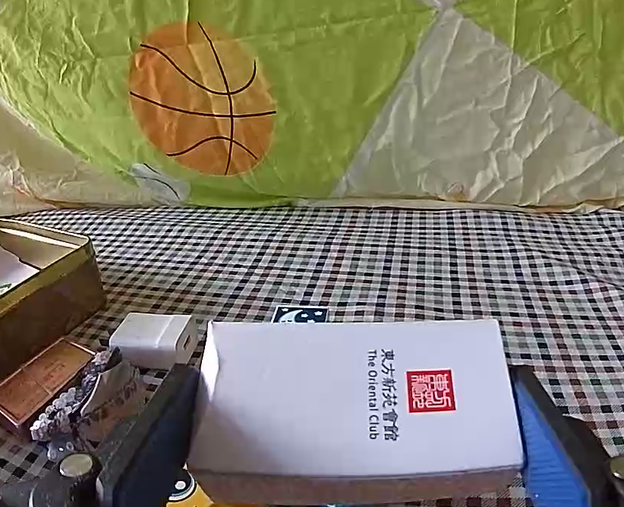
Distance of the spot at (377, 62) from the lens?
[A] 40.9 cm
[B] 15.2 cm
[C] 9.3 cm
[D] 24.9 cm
A

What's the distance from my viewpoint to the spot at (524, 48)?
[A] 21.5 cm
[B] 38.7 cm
B

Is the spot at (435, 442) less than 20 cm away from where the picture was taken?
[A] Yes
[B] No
A

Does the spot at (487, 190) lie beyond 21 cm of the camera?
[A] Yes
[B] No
A

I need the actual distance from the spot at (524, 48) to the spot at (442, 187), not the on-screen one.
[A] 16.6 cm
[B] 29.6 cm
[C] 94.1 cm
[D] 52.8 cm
A

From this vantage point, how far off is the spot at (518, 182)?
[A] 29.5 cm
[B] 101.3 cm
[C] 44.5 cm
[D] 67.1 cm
C

